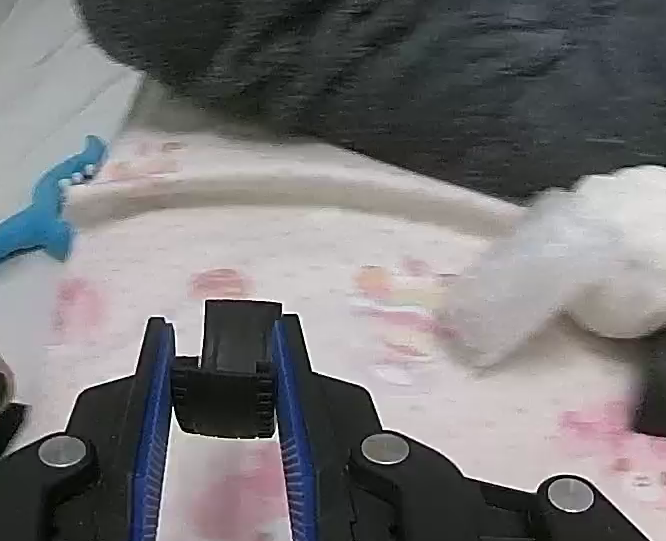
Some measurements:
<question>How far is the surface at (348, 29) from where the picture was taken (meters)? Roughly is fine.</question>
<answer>0.27 m</answer>
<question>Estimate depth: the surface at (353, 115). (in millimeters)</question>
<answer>287 mm</answer>
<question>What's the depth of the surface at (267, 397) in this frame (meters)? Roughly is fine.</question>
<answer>0.12 m</answer>
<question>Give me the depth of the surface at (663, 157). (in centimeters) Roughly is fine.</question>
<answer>24 cm</answer>
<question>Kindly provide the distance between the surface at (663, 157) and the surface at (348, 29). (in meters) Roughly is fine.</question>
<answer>0.16 m</answer>
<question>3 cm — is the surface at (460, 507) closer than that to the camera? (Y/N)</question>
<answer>N</answer>
